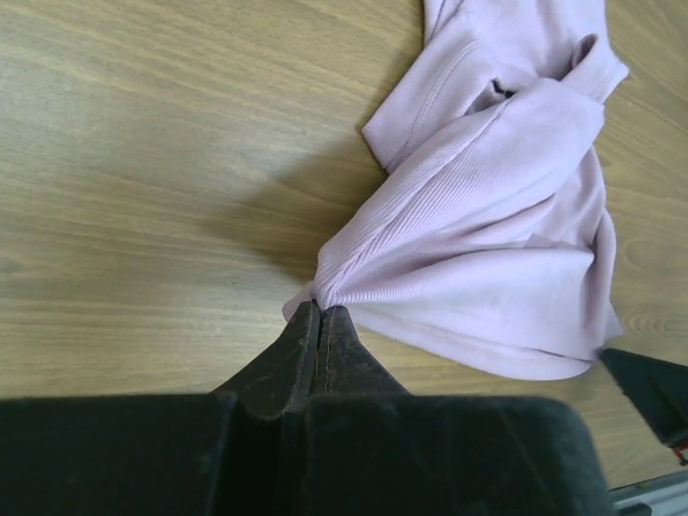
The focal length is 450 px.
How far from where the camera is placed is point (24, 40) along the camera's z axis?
0.172 metres

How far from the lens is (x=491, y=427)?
32 mm

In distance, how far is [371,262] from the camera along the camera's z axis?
0.216 metres

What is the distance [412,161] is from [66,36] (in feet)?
0.521

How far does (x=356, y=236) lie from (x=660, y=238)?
0.403m

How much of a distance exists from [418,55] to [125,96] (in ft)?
0.536

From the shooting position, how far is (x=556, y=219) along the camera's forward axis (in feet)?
1.090

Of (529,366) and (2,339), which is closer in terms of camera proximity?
(2,339)

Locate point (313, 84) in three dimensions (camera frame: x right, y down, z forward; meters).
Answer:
(-0.016, -0.090, 0.236)

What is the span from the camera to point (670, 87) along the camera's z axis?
413 mm

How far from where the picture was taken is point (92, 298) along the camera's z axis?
0.199m

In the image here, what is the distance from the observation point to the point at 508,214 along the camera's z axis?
0.279m

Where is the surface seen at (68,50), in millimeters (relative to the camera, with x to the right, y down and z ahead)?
(-110, -83, 180)

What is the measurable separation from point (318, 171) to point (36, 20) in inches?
5.30

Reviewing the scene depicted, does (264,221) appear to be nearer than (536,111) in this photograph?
Yes

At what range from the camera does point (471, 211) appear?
0.252m

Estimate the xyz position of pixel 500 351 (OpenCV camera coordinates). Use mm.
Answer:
(114, 68, 328)

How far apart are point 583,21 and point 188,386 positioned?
0.339 metres

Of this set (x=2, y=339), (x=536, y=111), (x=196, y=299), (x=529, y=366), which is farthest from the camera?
(x=529, y=366)

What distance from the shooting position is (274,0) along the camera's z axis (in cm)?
21.8

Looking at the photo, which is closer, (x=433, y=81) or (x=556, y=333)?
(x=433, y=81)

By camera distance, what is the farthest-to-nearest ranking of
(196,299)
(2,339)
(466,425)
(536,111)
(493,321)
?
(493,321) → (536,111) → (196,299) → (2,339) → (466,425)

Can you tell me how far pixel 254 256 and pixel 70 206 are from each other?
85 millimetres
